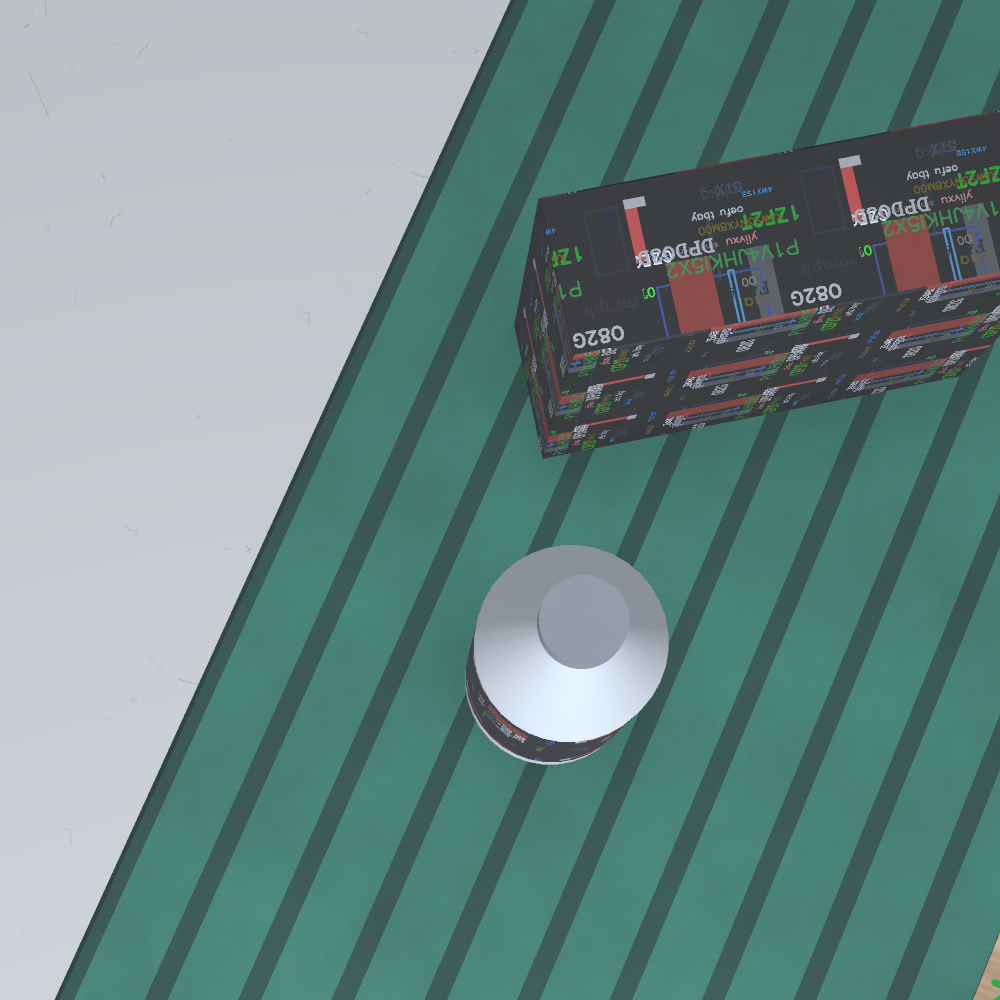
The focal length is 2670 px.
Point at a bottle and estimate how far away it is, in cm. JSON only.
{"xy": [564, 653], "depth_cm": 88.2}
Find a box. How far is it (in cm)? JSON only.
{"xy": [761, 284], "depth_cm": 91.5}
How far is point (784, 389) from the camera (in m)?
1.05
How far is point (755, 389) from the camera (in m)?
1.04
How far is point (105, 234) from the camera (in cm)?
174.1
